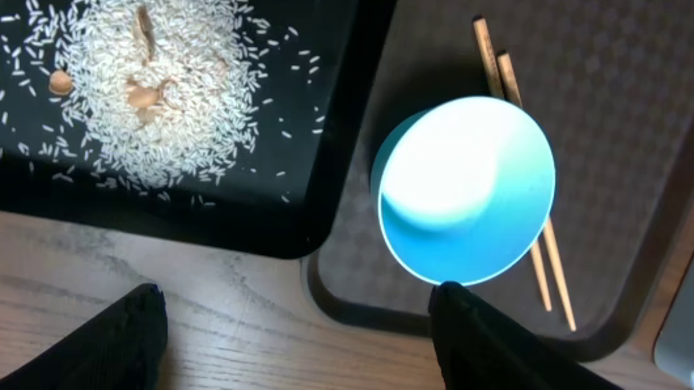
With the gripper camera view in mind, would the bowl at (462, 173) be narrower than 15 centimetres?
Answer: Yes.
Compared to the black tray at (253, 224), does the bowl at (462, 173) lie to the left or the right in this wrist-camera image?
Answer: right
